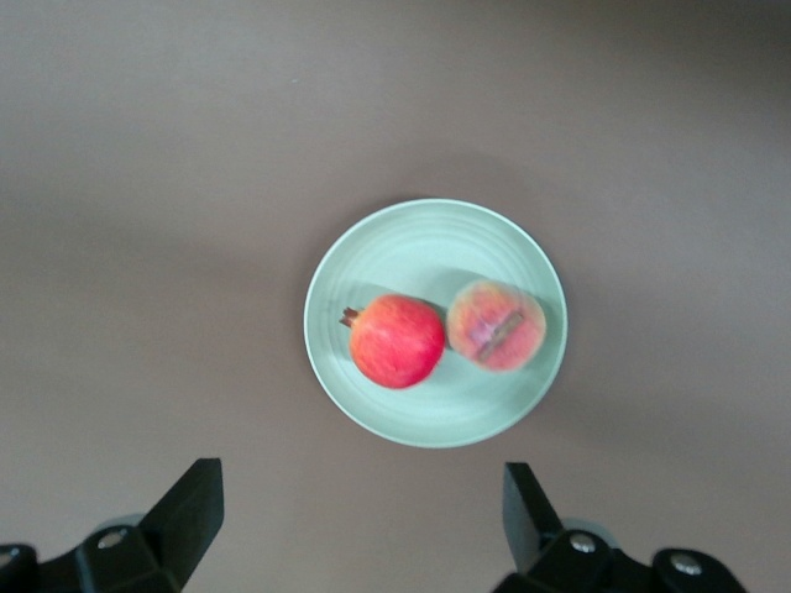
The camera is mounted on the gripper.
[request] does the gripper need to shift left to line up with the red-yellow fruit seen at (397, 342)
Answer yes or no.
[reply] No
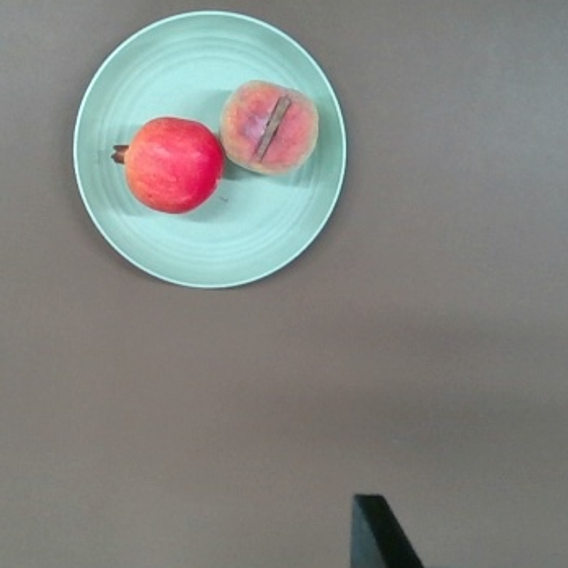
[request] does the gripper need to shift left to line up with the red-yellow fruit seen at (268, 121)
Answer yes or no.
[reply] No
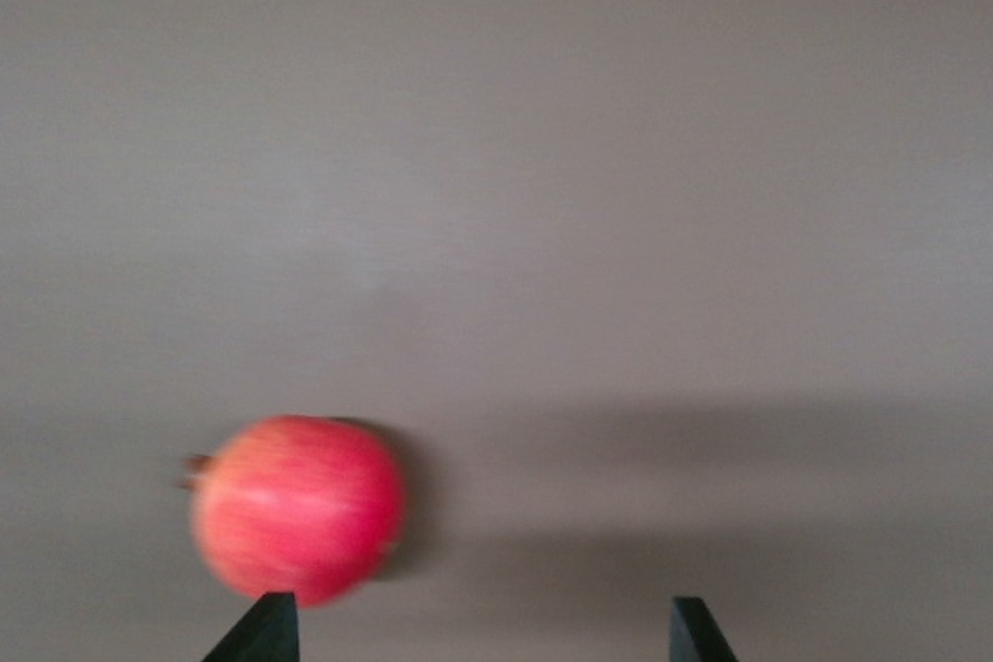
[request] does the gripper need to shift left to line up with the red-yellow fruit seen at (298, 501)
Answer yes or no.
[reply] Yes
